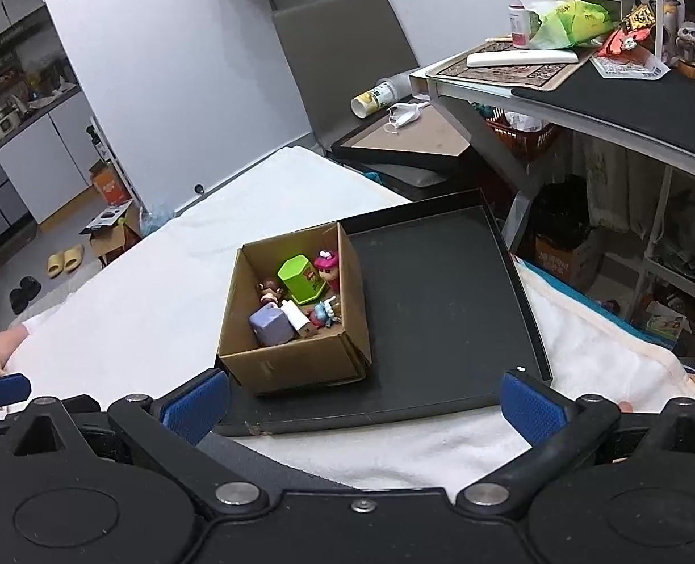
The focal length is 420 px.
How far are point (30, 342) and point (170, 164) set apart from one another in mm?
1204

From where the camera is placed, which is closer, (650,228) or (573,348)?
(573,348)

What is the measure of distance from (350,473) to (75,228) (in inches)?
106.27

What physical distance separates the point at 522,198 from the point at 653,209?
0.324 meters

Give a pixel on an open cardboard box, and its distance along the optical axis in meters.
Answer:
[294,358], 0.472 meters

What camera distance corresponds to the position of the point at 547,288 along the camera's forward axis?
20.61 inches

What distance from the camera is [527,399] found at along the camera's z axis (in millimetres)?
104

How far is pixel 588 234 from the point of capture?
863mm

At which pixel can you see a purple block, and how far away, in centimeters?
(270, 324), 55.1 centimeters

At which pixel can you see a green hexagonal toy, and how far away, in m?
(300, 277), 0.592 m

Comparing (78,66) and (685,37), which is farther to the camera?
(78,66)

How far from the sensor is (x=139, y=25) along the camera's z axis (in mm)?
1393

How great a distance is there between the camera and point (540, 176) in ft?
2.919

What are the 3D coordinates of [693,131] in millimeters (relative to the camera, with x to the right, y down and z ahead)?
(383, -166, 331)

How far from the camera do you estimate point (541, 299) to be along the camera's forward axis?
51.6cm

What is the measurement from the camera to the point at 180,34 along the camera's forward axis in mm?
1516

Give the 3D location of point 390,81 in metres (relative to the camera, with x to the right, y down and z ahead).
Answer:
(0.118, -0.567, 1.100)

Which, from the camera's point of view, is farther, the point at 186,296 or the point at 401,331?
the point at 186,296

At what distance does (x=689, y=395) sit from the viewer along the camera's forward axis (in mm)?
355

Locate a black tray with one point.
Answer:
(436, 304)

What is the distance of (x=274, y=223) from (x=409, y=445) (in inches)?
21.03
